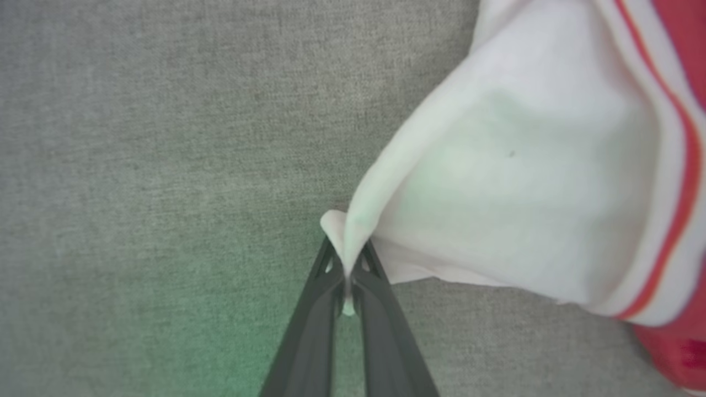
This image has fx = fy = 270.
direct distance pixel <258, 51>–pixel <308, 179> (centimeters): 4.6
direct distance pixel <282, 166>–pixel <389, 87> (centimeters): 4.4
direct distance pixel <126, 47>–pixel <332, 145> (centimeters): 7.9
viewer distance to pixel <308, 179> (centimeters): 8.9
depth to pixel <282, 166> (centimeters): 8.9
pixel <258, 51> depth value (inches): 3.6
